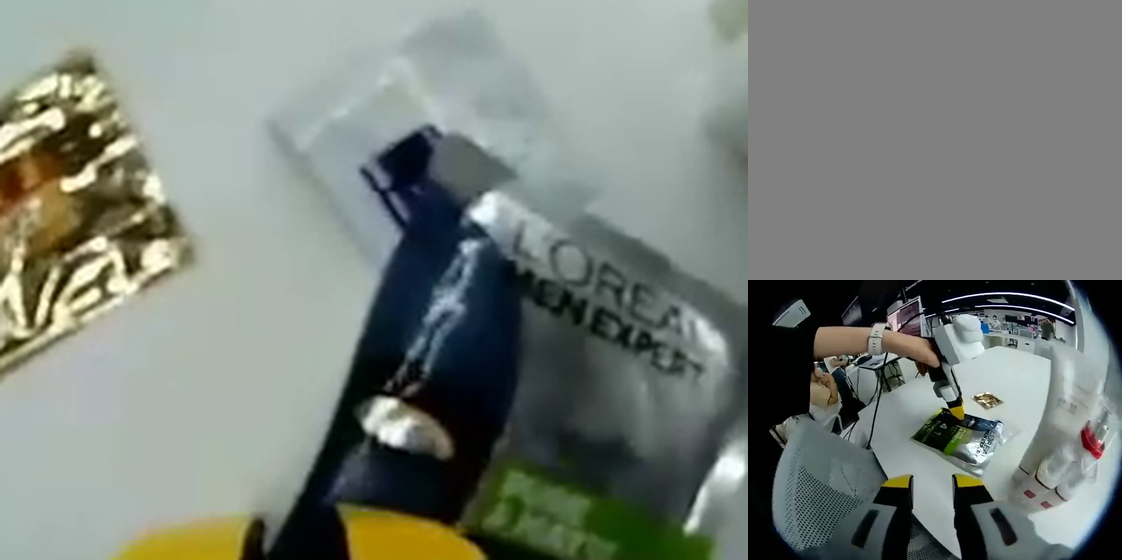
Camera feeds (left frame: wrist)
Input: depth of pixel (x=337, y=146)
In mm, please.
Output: 141 millimeters
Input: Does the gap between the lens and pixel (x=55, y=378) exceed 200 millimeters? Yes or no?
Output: no
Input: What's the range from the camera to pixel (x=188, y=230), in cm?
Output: 13.1 centimeters
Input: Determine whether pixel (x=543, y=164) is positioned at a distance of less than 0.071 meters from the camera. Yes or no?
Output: no
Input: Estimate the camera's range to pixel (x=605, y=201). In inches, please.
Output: 5.9 inches
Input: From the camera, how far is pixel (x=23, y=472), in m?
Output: 0.113 meters
